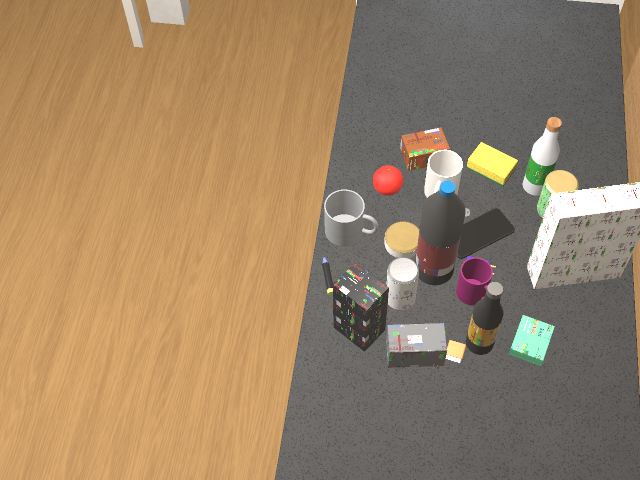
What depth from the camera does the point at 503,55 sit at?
7.814 feet

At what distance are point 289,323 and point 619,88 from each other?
123.5 centimetres

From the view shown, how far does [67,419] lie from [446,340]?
4.434 feet

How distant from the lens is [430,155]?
214.8cm

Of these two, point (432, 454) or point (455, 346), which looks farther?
point (455, 346)

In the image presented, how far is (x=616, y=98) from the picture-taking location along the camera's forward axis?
2.293m

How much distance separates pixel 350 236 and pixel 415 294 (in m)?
0.206

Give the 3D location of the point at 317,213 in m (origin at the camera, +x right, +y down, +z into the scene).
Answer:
(-0.009, -0.092, 3.127)

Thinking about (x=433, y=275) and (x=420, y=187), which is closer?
(x=433, y=275)

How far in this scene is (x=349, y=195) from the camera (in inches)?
80.43

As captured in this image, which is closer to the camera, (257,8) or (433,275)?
(433,275)

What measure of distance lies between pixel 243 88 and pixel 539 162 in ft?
5.481

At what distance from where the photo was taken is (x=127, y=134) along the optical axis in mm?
3336

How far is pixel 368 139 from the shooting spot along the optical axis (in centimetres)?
223.6

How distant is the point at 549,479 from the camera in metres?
1.763

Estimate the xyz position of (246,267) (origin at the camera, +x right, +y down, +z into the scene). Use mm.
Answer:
(-246, 92, 3013)

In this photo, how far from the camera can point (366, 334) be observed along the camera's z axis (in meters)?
1.857
